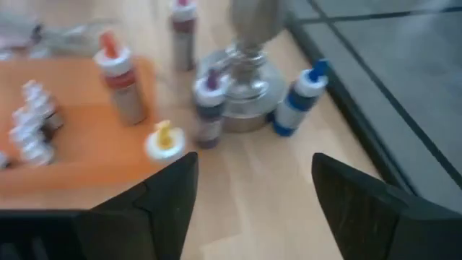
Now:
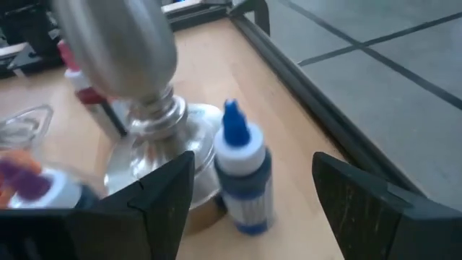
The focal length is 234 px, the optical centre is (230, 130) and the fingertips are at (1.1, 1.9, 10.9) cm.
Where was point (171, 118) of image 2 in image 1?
[254, 61]
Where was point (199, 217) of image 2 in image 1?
[255, 122]
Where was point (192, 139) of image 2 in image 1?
[258, 78]
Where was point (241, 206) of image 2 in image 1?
[294, 116]
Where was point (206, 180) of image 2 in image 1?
[263, 103]
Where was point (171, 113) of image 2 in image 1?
[256, 59]
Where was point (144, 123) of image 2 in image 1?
[238, 56]
